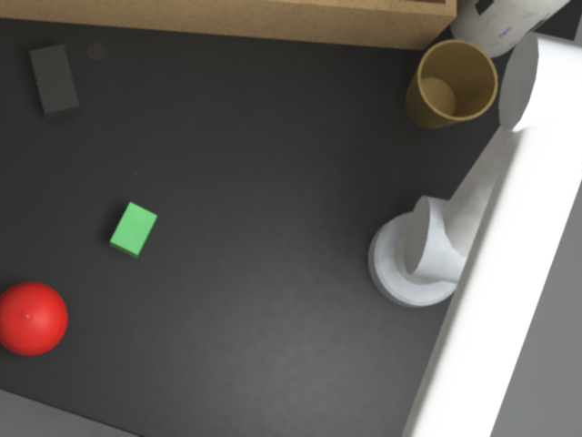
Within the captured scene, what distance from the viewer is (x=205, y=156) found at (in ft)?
3.952

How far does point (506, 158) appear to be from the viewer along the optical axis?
0.847 meters

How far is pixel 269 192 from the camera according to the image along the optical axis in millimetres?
1211

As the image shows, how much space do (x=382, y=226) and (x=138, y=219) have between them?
27.9 cm

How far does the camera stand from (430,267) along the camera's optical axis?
3.410ft

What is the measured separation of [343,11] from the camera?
1145 mm

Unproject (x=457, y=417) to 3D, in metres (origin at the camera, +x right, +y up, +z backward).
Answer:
(0.122, -0.146, -0.794)

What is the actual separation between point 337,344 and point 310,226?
13.5cm

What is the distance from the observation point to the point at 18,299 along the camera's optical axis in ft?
3.547

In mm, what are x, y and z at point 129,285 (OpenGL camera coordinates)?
(-175, -73, -1168)

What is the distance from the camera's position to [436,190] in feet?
4.088

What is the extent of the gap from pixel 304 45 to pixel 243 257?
0.256 metres

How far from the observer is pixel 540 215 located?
81.8 cm

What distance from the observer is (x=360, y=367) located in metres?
1.200

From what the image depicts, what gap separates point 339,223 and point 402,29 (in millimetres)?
227

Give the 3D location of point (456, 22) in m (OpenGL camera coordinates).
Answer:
(0.193, 0.228, -1.257)

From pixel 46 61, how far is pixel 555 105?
581 millimetres

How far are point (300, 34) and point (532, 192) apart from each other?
1.561ft
